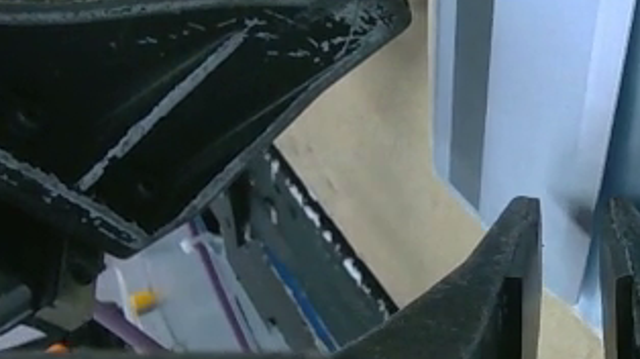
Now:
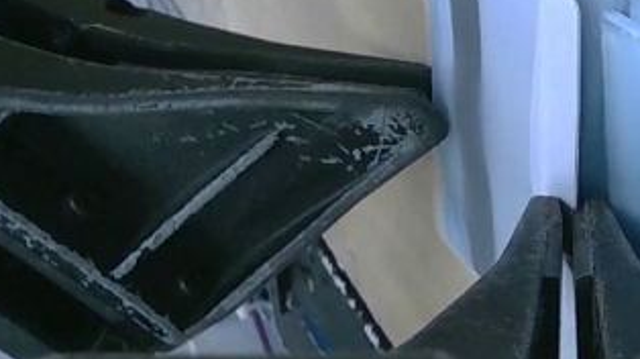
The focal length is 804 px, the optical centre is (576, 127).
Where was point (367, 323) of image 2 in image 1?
[347, 257]
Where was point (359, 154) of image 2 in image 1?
moved
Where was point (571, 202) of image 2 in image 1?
moved
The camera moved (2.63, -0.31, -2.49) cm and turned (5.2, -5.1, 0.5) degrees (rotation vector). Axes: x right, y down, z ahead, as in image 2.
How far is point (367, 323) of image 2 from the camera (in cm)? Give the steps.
In image 1: (347, 257)
Lens distortion: small
Without the rotation = (347, 257) rotated by (-5.2, 5.1, -0.5) degrees = (421, 331)
Shift in x = 421 - 367 = 54 px
Pixels from centre = 421 - 576 = -155 px
Depth = (focal length * move right - pixels from centre * move ahead) / shift = (804 * 2.63 - (-155) * (-2.49)) / 54 = (2114.52 - 385.95) / 54 = 1728.57 / 54 = 32.0 cm
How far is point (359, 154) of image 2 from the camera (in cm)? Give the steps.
In image 1: it moved, so can't triangulate
Depth by eye ≈ 18.0 cm
